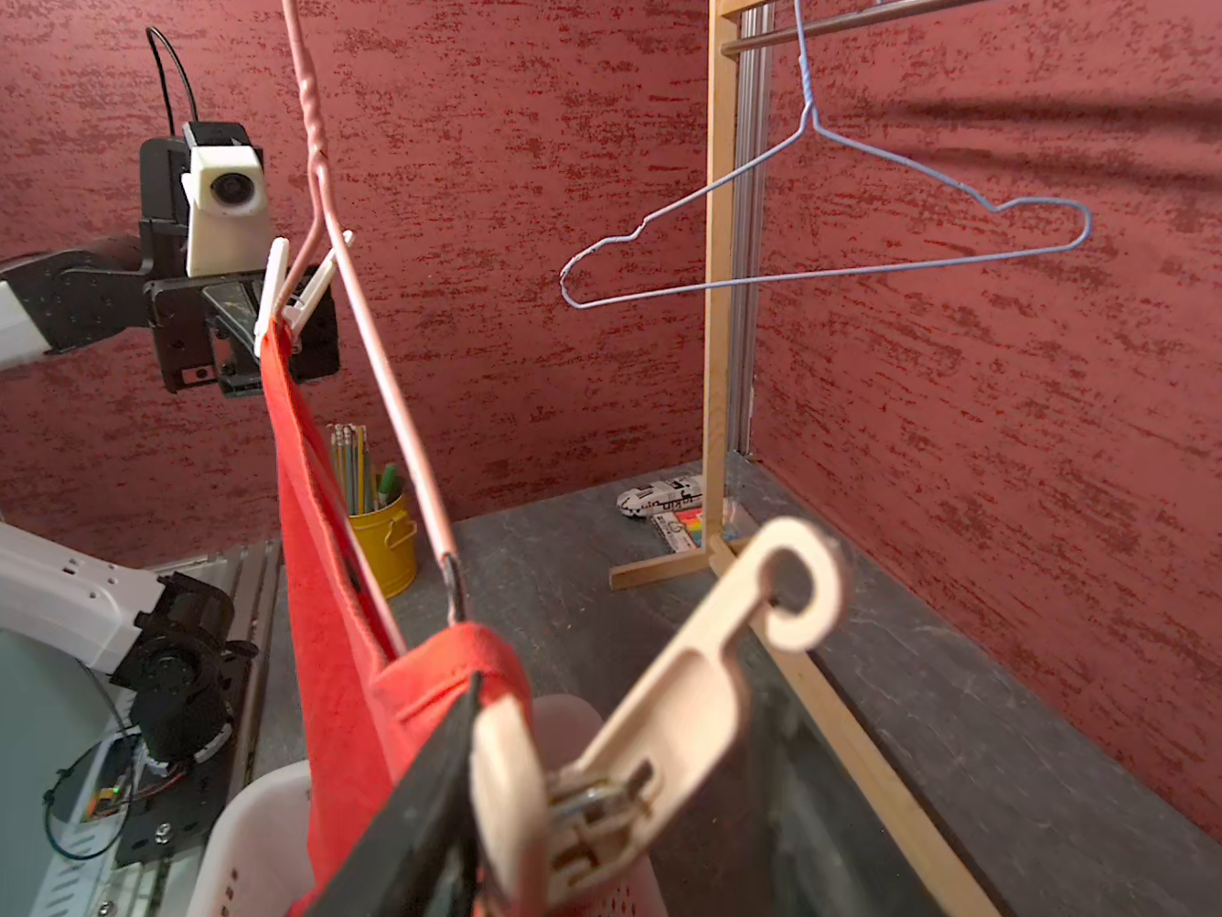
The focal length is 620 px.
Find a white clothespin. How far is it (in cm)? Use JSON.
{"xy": [642, 786], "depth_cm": 8.3}
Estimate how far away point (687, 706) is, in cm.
8.0
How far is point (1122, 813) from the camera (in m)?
0.503
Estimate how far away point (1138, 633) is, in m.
0.526
